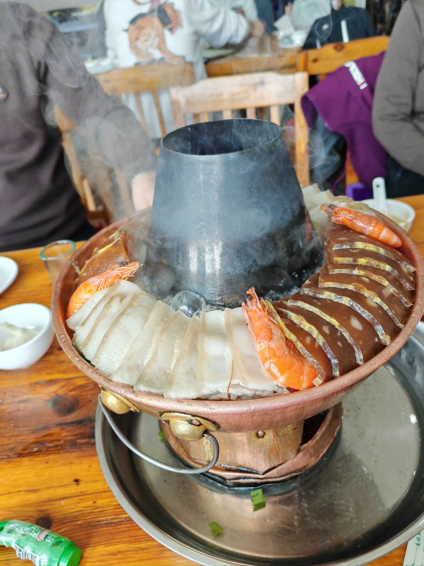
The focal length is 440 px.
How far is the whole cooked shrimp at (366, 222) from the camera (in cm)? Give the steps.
Opposite edges: (320, 207), (401, 241)
Real size ≈ 8.5 cm
Size in the image = √((401 - 320)² + (241 - 207)²) = 88 px
Depth = focal length · real size / size in the image = 440 · 8.5 / 88 = 42.5 cm
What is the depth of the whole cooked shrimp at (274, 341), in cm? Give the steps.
Opposite edges: (241, 303), (307, 387)
Real size ≈ 7.8 cm
Size in the image = √((307 - 241)² + (387 - 303)²) = 107 px
Depth = focal length · real size / size in the image = 440 · 7.8 / 107 = 32.1 cm
